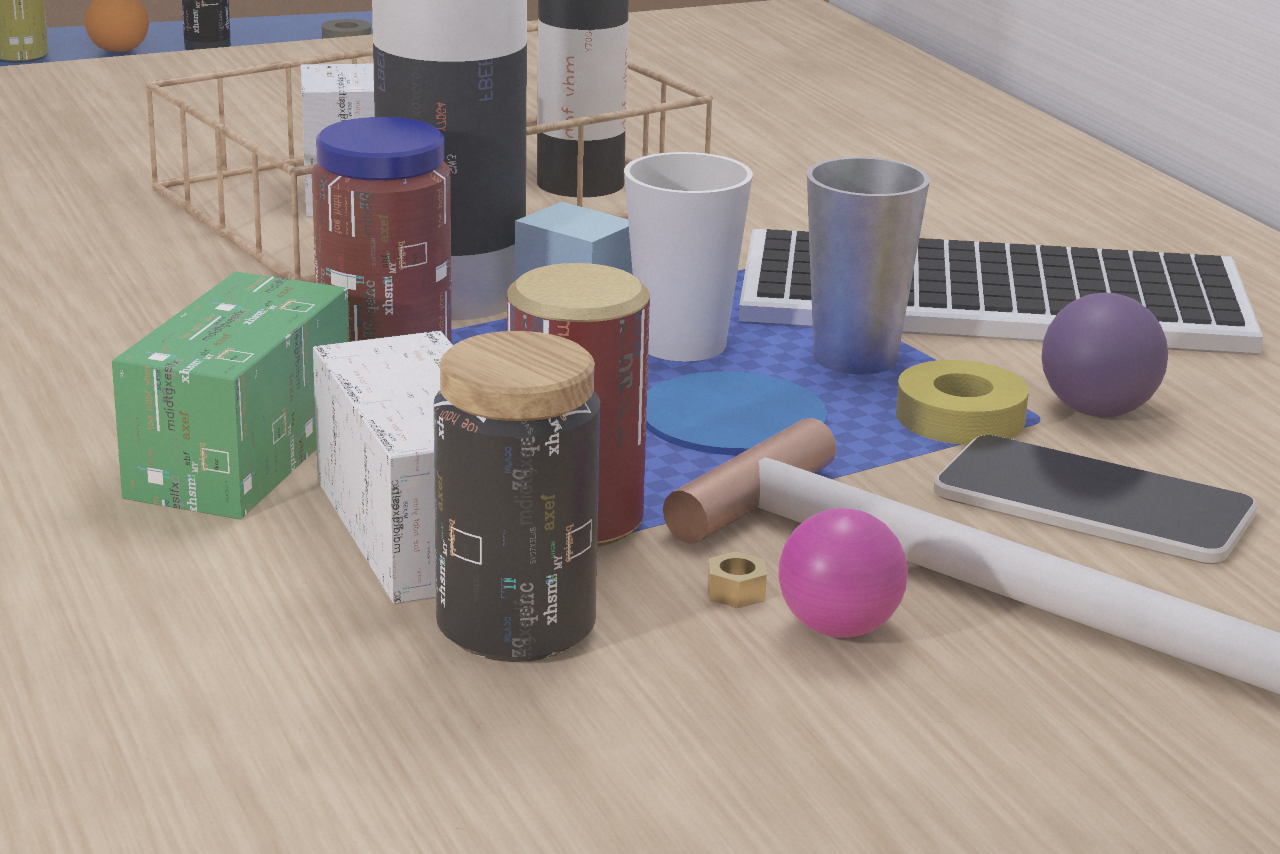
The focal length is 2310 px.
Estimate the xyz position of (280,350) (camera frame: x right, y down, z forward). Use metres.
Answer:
(-0.175, -0.037, 1.122)

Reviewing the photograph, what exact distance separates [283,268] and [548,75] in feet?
0.798

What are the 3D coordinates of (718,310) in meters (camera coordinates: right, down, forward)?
(0.044, -0.065, 1.292)

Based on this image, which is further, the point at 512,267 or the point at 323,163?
the point at 512,267

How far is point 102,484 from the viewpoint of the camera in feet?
3.742

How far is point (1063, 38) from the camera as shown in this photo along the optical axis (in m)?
1.760

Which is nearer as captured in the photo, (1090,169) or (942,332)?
(942,332)

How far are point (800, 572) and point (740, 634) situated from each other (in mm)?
46

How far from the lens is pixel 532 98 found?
5.777 feet

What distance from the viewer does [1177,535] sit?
1.102 m

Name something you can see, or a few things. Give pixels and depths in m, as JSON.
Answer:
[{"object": "jar", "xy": [516, 495], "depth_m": 0.955}, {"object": "nut", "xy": [737, 579], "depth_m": 1.039}]

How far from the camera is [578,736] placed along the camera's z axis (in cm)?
94.2

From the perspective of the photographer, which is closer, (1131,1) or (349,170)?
(349,170)

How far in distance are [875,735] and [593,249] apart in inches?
17.09

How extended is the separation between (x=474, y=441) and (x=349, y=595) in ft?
0.442

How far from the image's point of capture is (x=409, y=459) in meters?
1.011

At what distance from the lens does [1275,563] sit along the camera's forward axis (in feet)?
3.596

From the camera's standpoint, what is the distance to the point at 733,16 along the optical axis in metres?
2.001
